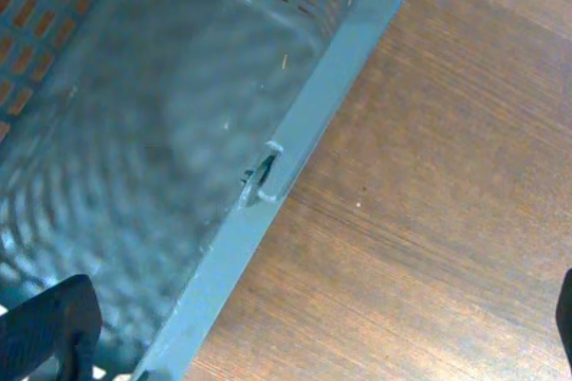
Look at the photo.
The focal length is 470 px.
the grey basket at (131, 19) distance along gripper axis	38 centimeters.
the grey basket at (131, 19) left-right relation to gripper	Left.
